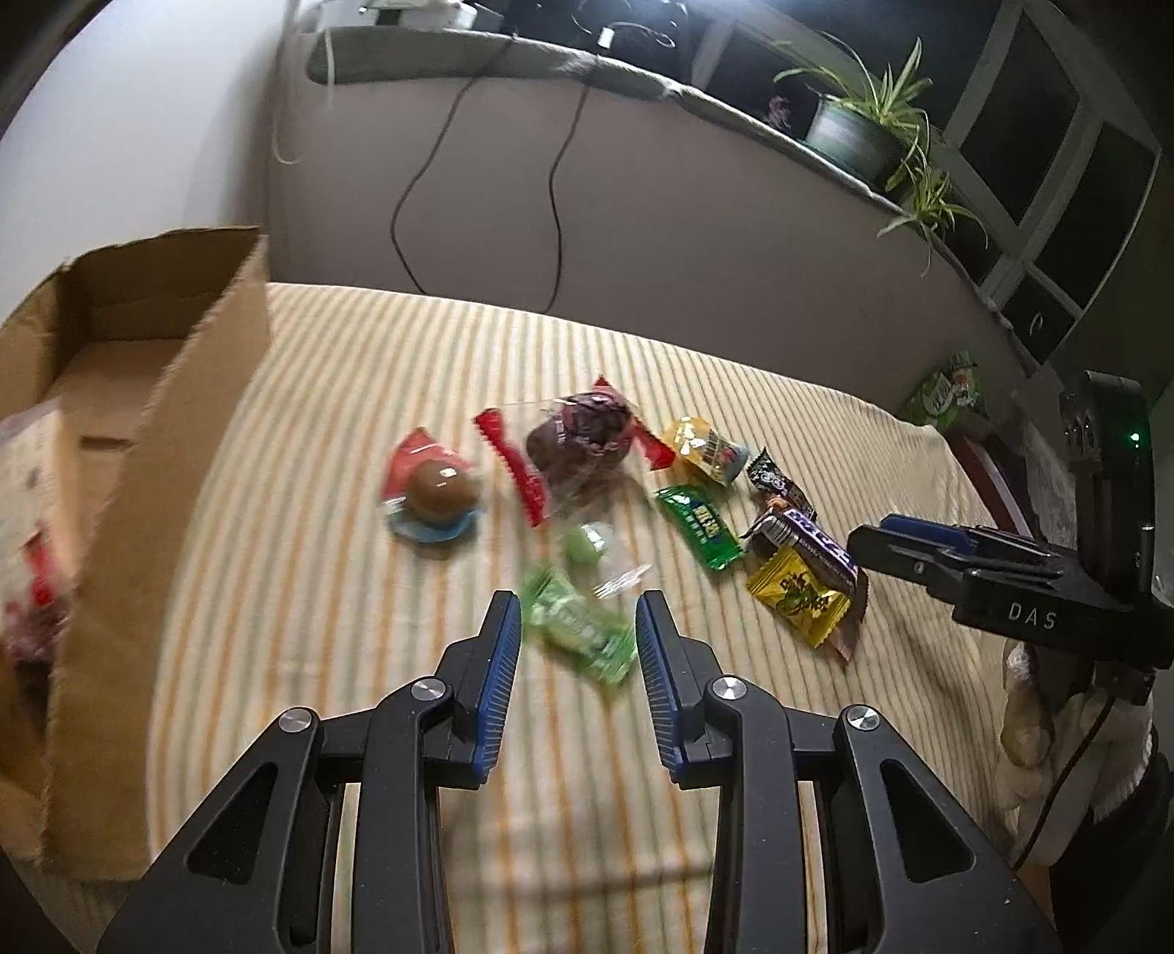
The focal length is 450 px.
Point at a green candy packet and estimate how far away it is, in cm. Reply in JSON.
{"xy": [687, 501], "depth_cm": 20.3}
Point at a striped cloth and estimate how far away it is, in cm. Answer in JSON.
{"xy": [299, 601], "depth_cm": 12.8}
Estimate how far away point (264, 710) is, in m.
0.102
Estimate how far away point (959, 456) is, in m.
0.651
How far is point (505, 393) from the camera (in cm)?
21.8
